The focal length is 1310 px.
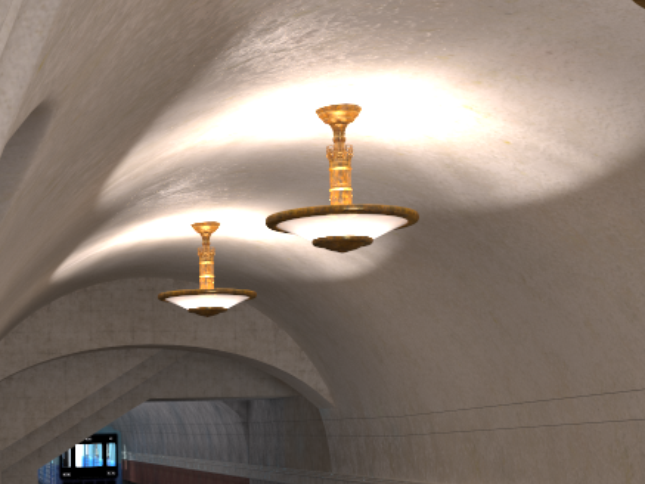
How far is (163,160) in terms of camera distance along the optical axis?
8.92 metres

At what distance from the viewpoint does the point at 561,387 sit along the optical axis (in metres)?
11.5

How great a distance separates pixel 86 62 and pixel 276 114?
4971 millimetres

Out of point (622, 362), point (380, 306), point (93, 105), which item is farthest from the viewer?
point (380, 306)

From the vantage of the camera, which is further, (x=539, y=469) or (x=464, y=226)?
(x=539, y=469)

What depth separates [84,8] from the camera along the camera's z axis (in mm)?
2877

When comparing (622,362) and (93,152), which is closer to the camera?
(93,152)

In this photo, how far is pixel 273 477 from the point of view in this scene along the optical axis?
22.6 meters

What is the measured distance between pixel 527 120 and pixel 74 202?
9.55 feet

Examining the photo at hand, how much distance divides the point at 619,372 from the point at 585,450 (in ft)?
3.89

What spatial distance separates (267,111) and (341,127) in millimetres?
529

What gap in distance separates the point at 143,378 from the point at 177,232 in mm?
5991

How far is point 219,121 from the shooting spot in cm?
832

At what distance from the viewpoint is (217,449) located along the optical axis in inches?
1077

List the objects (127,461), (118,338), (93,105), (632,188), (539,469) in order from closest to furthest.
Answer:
1. (93,105)
2. (632,188)
3. (539,469)
4. (118,338)
5. (127,461)

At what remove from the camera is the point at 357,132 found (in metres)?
9.42

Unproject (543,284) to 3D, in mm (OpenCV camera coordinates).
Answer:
(1797, 348, 10799)

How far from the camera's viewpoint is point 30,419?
1805 centimetres

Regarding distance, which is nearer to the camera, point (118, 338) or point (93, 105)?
point (93, 105)

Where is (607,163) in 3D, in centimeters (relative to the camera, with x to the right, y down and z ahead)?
(182, -50, 856)

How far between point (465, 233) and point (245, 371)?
10007 millimetres

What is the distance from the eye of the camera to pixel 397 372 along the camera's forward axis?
15.3 m

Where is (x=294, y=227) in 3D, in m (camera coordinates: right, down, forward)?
(-0.18, -0.09, 8.50)
